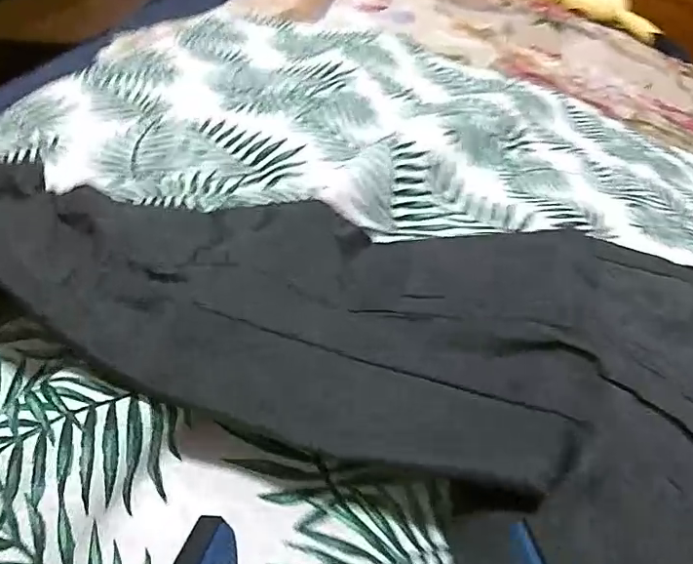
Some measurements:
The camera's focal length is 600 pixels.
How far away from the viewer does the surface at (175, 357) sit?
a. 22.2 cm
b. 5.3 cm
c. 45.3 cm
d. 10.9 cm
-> a
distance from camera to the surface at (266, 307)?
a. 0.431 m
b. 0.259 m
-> b
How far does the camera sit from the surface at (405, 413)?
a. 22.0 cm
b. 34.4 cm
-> a
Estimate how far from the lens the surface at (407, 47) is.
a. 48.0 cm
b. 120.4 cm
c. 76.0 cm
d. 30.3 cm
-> c
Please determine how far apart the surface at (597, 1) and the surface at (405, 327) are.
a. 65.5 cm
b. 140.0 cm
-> b
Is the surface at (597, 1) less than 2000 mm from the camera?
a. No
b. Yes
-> b
